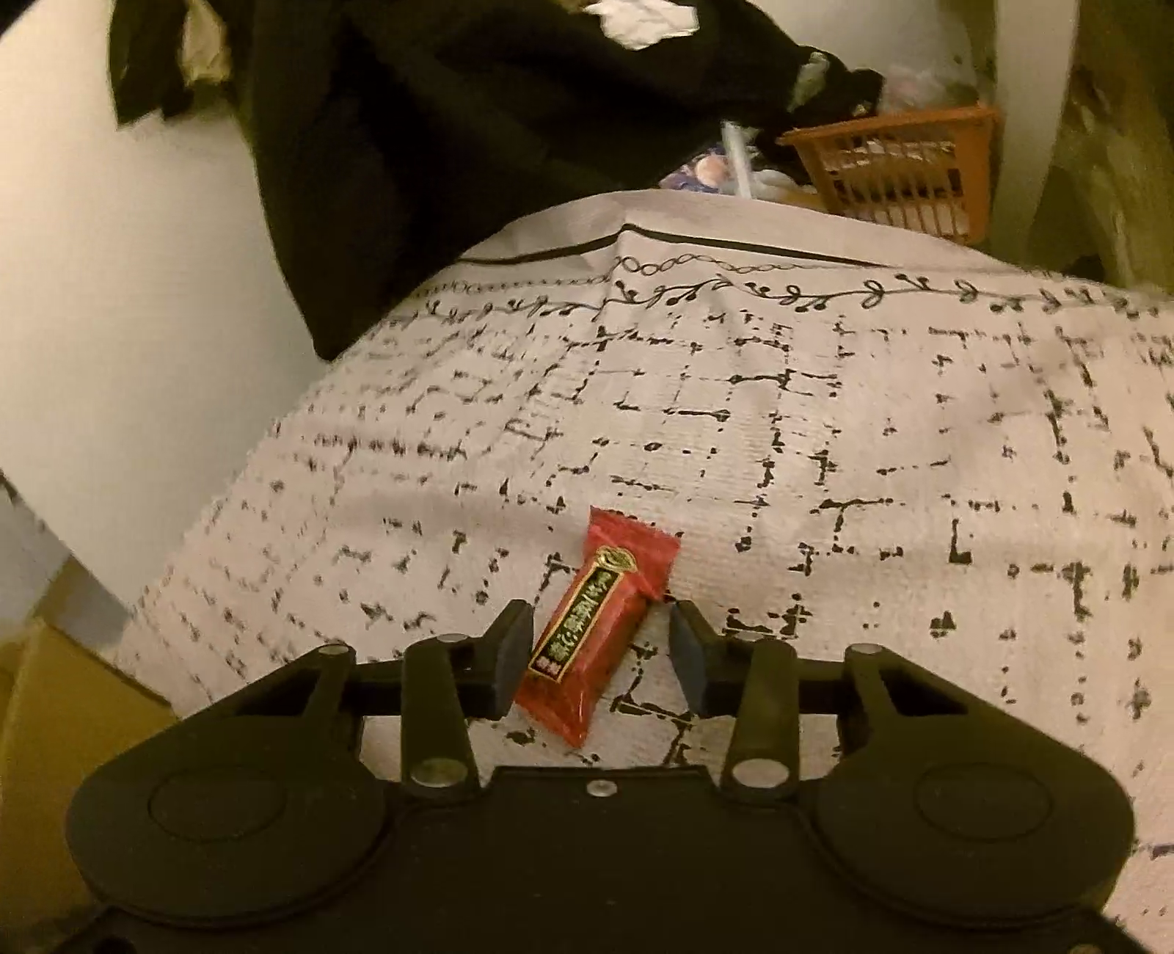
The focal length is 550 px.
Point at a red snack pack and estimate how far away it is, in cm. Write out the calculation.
Position in the image: (629, 558)
Opposite edges: (554, 731), (640, 522)
Size in pixels = sqrt((640 - 554)**2 + (731 - 522)**2) = 226 px
Physical size ~ 6.6 cm
Distance = focal length * physical size / size in pixels = 550 * 6.6 / 226 = 16.1 cm
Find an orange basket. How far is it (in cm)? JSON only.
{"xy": [907, 170], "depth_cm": 24.2}
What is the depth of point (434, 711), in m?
0.069
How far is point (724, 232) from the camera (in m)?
0.292
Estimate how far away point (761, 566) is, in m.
0.152
